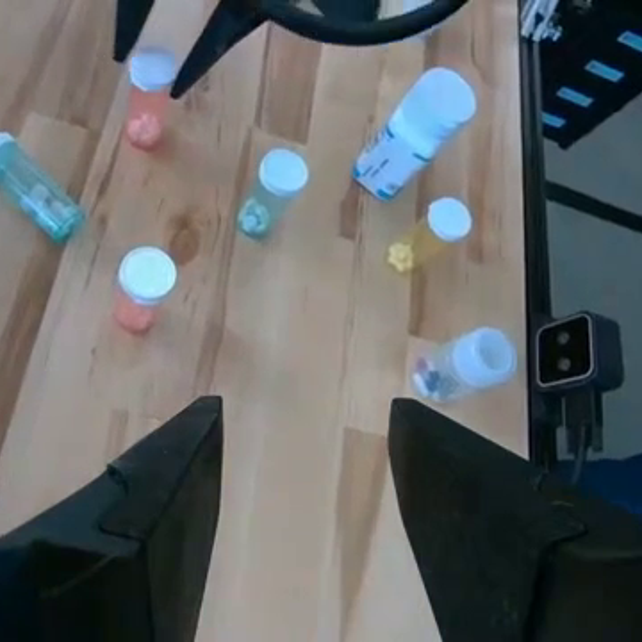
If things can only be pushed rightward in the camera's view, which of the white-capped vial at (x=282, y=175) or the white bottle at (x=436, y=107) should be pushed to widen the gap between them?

the white bottle

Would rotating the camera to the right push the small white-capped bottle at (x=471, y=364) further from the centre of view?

no

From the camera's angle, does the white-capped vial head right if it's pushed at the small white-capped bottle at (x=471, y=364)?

yes

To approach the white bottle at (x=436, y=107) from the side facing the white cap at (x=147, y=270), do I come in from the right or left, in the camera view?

left

